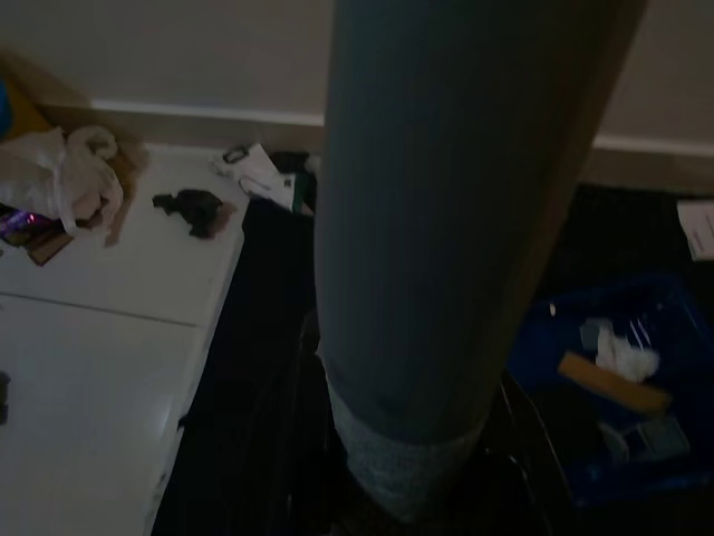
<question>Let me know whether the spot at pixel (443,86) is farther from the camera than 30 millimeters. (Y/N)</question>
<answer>Y</answer>
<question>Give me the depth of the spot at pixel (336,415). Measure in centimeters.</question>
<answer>roughly 6.3 centimeters</answer>
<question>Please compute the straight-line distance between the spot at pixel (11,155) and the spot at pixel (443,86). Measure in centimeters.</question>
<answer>roughly 94.5 centimeters</answer>
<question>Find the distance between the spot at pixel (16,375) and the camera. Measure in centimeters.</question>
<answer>roughly 77.4 centimeters</answer>
